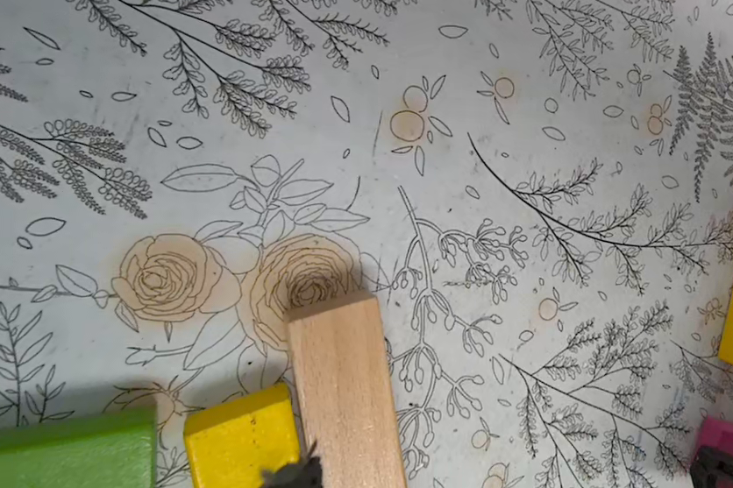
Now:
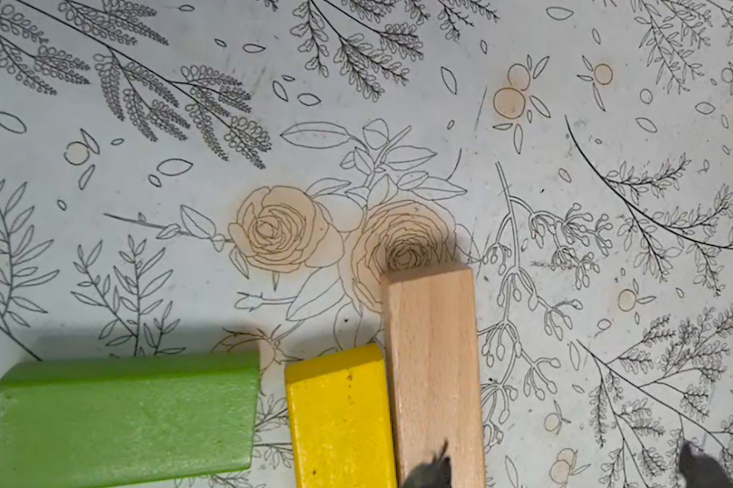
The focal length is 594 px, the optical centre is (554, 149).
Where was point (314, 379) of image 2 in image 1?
[214, 428]
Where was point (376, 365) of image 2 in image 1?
[281, 405]
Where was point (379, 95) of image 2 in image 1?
[265, 131]
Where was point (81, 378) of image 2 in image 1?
out of view
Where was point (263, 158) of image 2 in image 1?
[144, 207]
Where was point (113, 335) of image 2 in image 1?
out of view
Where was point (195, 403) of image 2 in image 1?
[85, 467]
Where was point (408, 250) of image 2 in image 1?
[311, 284]
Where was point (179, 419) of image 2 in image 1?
[68, 486]
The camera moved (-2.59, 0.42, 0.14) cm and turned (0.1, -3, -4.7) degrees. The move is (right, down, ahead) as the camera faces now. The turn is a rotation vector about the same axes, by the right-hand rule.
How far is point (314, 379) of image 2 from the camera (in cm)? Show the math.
Match in image 1: (214, 428)
Lens distortion: small, but non-square pixels can throw off triangulation
Depth ~ 18.7 cm
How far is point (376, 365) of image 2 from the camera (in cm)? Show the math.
Match in image 1: (281, 405)
Lens distortion: small, but non-square pixels can throw off triangulation
Depth ~ 19.5 cm
